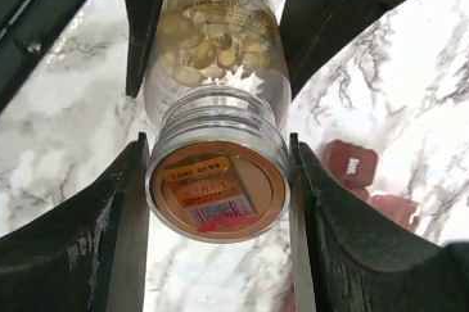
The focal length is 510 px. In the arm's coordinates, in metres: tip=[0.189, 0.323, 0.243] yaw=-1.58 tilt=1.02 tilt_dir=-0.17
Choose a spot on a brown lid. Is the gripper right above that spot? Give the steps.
Brown lid: at (217, 190)
Going straight down, the gripper lands at: (221, 156)
Error right in the picture: about -0.005 m
Error up in the picture: about -0.009 m
Picture right, in the arm's axes = (cos(yaw), sin(yaw)) = (cos(-1.58), sin(-1.58)) = (-0.009, -1.000)
Picture up, in the arm's axes = (-sin(yaw), cos(yaw)) = (1.000, -0.009)
Move = error right * picture right + error up * picture up = -0.005 * (-0.009, -1.000) + (-0.009) * (1.000, -0.009) = (-0.009, 0.005) m
Goal = tip + move = (0.189, 0.323) + (-0.009, 0.005) = (0.180, 0.328) m
Length of the move = sqrt((-0.009)^2 + 0.005^2) = 0.010 m
Lined up (within 0.02 m)? 0.010 < 0.02, so yes
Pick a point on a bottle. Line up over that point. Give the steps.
Bottle: at (217, 86)
Going straight down, the gripper lands at: (221, 156)
Error right in the picture: about -0.002 m
Error up in the picture: about 0.020 m
Picture right, in the arm's axes = (cos(yaw), sin(yaw)) = (cos(-1.58), sin(-1.58)) = (-0.009, -1.000)
Picture up, in the arm's axes = (-sin(yaw), cos(yaw)) = (1.000, -0.009)
Move = error right * picture right + error up * picture up = -0.002 * (-0.009, -1.000) + 0.020 * (1.000, -0.009) = (0.020, 0.002) m
Goal = tip + move = (0.189, 0.323) + (0.020, 0.002) = (0.209, 0.325) m
Length of the move = sqrt(0.020^2 + 0.002^2) = 0.02010 m
Lined up before the move (within 0.02 m)? 0.02010 >= 0.02, so no
